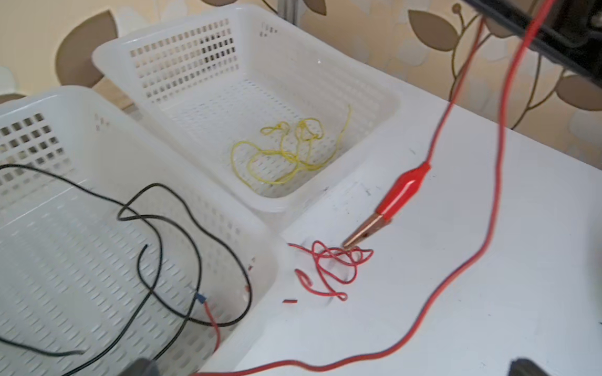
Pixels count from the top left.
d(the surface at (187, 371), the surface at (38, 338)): 13.7 cm
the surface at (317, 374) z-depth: 33.6 cm
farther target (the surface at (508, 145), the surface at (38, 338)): the surface at (508, 145)
